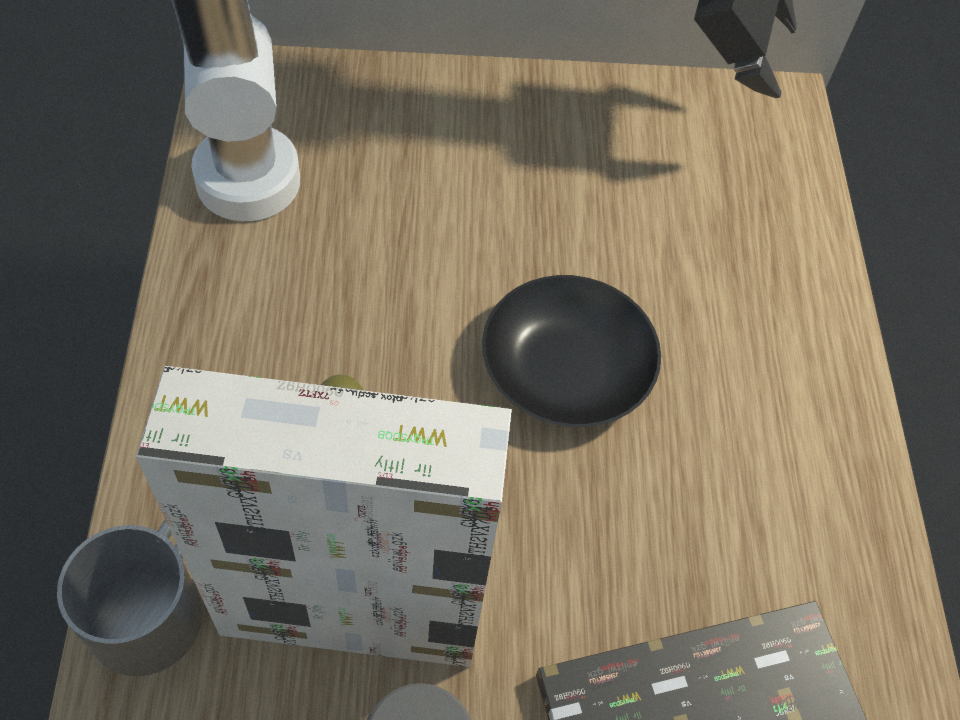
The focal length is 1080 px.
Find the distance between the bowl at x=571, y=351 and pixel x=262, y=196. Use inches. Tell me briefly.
Best guess: 12 in.
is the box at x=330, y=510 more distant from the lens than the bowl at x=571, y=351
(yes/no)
No
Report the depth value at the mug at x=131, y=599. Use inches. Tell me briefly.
Approximately 32 in.
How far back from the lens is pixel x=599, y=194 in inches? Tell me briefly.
Estimated at 41 in.
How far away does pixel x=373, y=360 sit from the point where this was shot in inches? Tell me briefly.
37 in from the camera.
